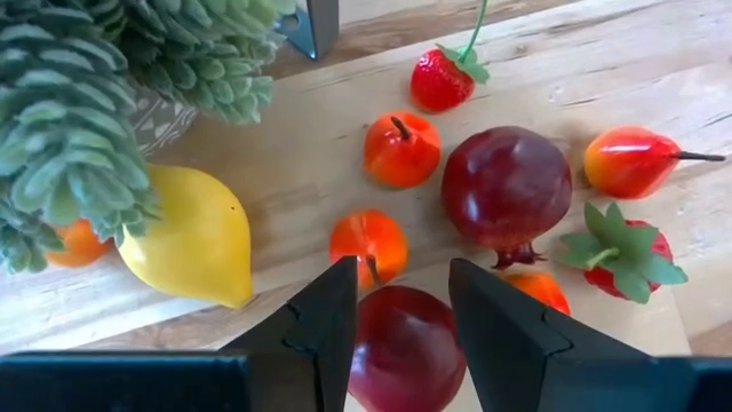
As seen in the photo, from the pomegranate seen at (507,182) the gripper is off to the left.
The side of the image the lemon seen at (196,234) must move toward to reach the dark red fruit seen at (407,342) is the right.
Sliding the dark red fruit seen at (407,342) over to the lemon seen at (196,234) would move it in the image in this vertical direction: up.
